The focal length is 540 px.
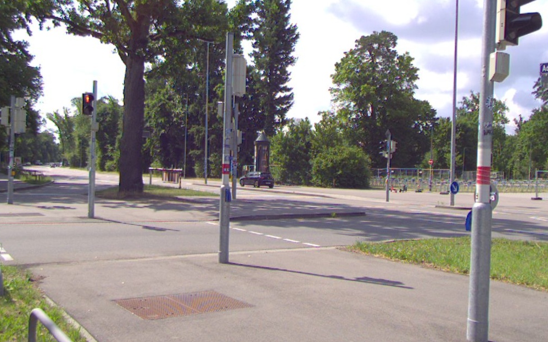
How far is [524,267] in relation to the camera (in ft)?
26.8

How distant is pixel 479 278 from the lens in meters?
7.59

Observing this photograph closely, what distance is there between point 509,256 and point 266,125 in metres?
59.2

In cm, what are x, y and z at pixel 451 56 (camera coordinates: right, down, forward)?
(820, -516, 2616)

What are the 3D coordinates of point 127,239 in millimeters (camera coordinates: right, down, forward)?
(-2768, 1243, 9981)

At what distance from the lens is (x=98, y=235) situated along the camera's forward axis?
403 inches

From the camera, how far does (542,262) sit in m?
8.60

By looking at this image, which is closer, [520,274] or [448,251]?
[520,274]

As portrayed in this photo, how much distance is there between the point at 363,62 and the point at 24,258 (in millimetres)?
73644

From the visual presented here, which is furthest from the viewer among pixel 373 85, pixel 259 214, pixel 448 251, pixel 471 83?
pixel 373 85

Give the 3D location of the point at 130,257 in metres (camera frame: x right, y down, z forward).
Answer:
(-2.20, 1.28, 8.14)

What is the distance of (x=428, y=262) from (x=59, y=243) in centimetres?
615

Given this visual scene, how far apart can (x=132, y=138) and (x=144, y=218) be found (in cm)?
910

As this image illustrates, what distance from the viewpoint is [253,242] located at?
10.2 meters

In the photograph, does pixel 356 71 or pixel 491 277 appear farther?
pixel 356 71

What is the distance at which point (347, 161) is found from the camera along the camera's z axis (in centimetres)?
5283

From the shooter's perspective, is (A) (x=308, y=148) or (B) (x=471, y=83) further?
(A) (x=308, y=148)

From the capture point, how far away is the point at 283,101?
223ft

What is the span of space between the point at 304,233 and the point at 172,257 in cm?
451

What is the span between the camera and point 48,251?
8.32m

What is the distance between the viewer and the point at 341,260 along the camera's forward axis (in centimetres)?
862

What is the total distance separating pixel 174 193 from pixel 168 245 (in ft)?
42.6

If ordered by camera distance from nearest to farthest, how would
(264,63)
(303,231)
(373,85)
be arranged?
1. (303,231)
2. (264,63)
3. (373,85)
